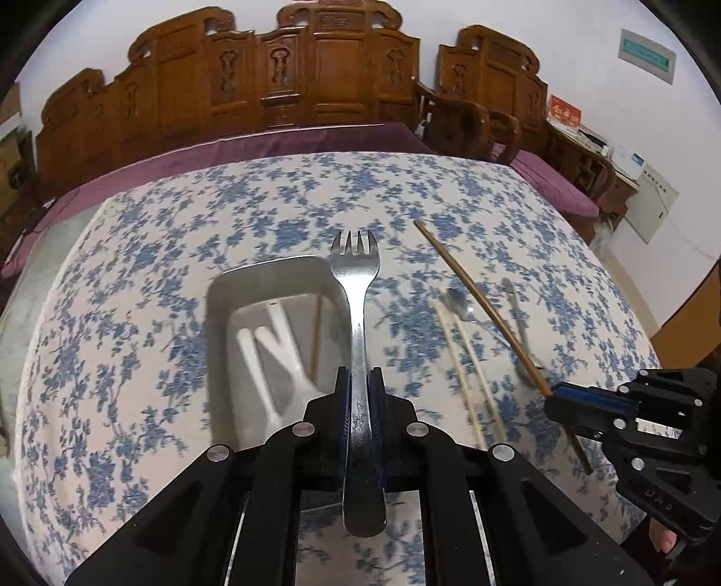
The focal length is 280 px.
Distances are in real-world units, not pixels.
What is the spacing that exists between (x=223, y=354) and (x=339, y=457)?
7.86 inches

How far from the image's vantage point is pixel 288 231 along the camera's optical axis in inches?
14.24

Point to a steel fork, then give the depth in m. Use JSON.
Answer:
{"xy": [356, 289], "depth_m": 0.154}

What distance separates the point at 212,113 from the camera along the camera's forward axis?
32.48 inches

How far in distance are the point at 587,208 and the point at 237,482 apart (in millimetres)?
1342

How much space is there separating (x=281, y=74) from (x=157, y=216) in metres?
0.895

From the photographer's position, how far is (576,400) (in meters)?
0.111

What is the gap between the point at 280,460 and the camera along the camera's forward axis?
6.6 centimetres

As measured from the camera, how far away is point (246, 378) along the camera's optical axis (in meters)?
0.233

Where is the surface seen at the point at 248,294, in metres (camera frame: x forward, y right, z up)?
(0.267, -0.114, 0.013)

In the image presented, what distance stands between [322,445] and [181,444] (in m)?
0.201

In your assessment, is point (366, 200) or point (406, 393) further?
point (366, 200)

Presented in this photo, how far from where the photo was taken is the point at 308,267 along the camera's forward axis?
0.264 m

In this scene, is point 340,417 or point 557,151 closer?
point 340,417

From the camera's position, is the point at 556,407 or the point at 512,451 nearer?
the point at 512,451

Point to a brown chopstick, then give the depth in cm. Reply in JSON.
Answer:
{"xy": [317, 334], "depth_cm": 26.7}

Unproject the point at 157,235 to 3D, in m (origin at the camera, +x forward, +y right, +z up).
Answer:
(0.345, -0.321, 0.113)

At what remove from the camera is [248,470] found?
0.067 metres

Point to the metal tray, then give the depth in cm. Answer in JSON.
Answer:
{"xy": [271, 268], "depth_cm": 25.5}

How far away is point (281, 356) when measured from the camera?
0.245 meters
